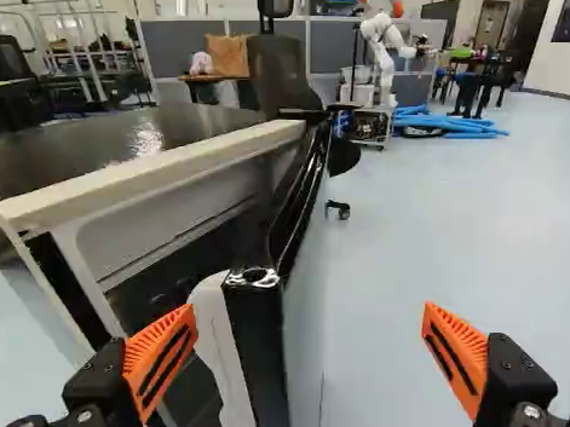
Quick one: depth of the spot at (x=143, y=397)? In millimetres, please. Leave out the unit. 123
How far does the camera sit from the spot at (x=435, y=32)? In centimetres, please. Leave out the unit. 353.1
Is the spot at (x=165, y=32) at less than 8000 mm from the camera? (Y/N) Y
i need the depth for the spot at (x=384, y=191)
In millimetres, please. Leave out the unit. 2210
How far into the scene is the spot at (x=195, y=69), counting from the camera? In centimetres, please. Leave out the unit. 311.5
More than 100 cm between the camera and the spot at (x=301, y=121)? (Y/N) N
